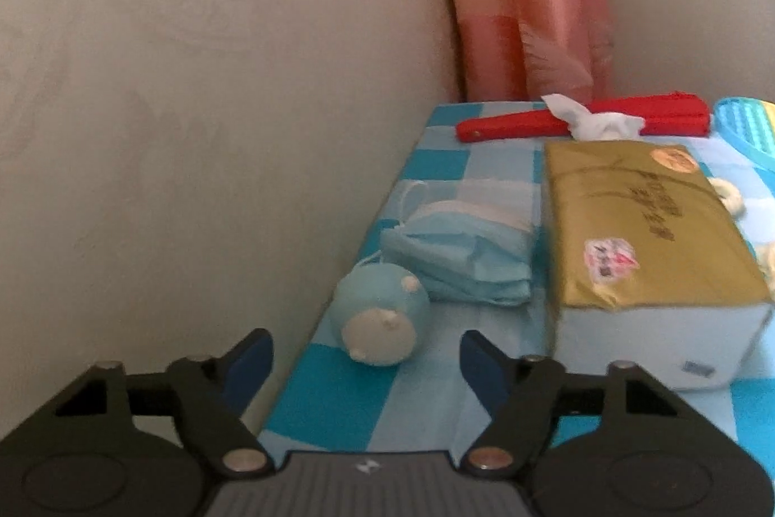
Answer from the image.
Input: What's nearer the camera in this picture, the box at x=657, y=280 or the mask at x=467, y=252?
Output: box
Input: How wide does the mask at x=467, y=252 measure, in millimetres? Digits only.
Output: 55
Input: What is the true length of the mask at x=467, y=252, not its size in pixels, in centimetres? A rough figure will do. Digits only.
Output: 8
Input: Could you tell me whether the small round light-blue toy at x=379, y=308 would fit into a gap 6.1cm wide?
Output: Yes.
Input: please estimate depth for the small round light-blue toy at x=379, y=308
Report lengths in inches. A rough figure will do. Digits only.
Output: 7
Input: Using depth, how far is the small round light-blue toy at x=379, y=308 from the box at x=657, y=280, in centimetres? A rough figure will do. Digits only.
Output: 11
